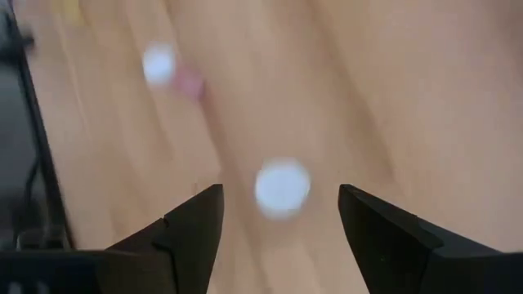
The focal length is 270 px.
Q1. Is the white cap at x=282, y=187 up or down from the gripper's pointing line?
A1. Down.

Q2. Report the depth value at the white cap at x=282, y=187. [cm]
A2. Approximately 24 cm.

